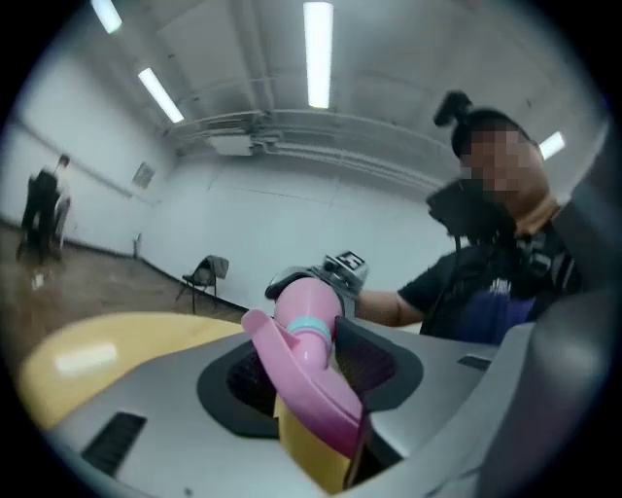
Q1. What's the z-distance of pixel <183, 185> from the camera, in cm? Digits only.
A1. 329.5

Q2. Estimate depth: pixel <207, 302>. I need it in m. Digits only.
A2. 2.409

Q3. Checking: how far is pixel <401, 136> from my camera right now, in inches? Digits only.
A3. 94.7

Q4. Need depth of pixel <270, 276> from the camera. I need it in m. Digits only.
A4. 2.701

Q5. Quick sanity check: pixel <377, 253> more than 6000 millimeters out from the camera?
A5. no

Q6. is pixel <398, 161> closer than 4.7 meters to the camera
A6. yes

